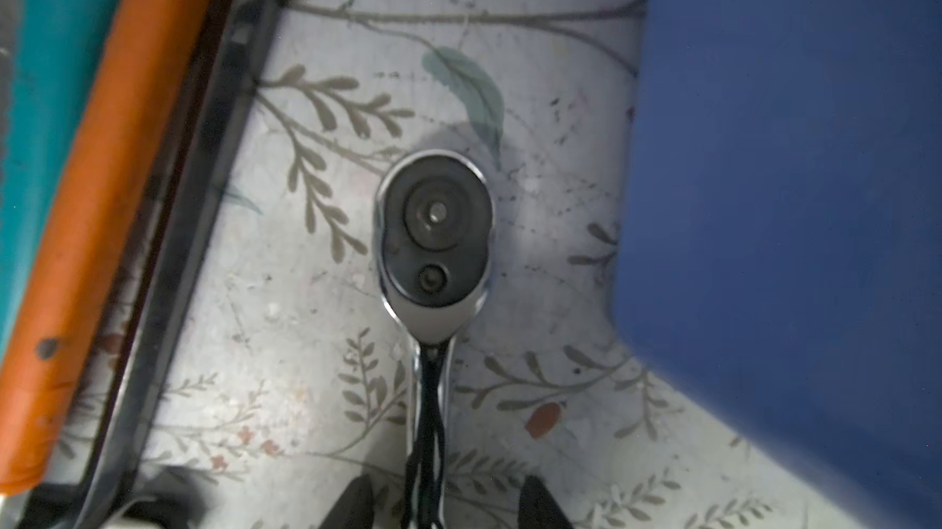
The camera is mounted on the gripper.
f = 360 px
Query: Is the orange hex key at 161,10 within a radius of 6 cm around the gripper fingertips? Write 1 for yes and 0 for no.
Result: 0
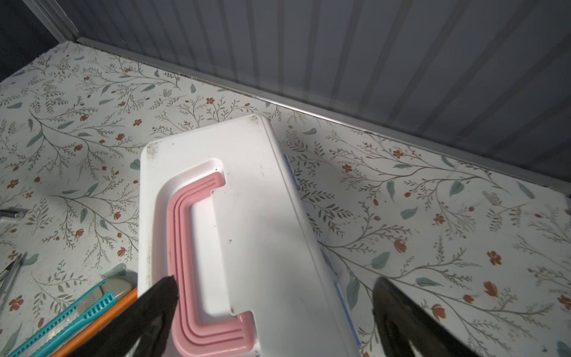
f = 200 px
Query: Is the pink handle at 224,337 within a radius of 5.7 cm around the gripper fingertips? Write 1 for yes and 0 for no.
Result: 0
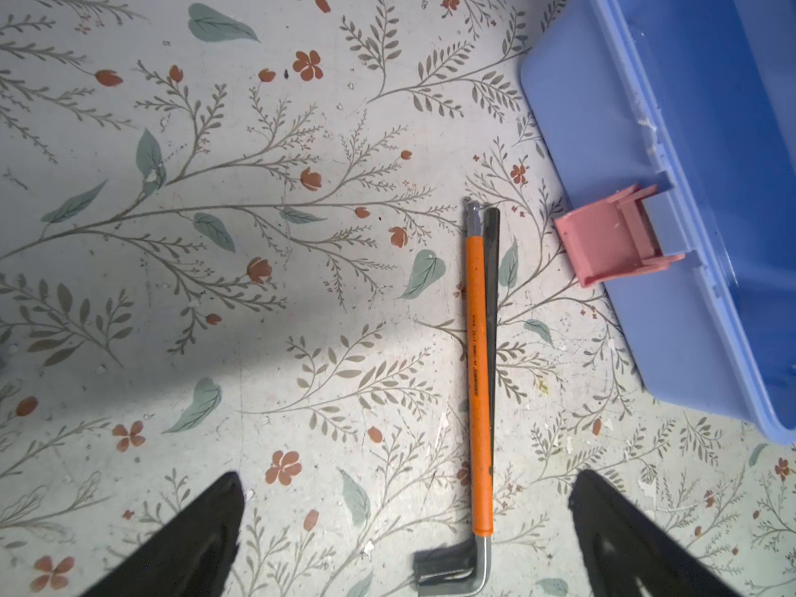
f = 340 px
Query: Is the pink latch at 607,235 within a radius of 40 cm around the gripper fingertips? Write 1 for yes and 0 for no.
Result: 1
